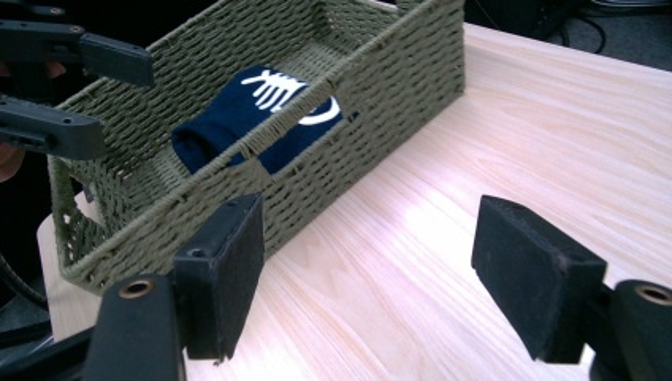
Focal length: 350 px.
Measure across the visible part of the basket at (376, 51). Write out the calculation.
True size ≈ 40.8 cm
Edge pixels: (50, 172), (463, 79)
Apparent size = √((463 - 50)² + (172 - 79)²) = 423 px
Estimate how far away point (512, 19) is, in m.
1.292
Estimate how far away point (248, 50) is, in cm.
47.4
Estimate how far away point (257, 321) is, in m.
0.295
